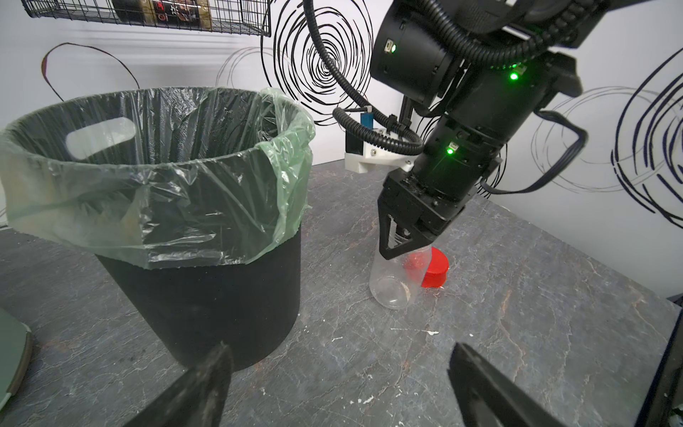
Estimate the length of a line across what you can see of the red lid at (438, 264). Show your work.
Real span: about 5.9 cm
Edges: (432, 287), (442, 252)
Span in pixels = sqrt((442 - 432)^2 + (287 - 252)^2) = 36 px
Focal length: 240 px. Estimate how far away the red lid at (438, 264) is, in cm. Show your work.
Depth = focal length * real span / span in pixels = 240 * 5.9 / 36 = 39.3 cm
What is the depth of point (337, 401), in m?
0.268
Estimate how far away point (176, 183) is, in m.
0.132
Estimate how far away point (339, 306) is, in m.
0.358
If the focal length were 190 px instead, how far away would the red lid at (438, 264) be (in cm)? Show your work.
Depth = focal length * real span / span in pixels = 190 * 5.9 / 36 = 31.1 cm
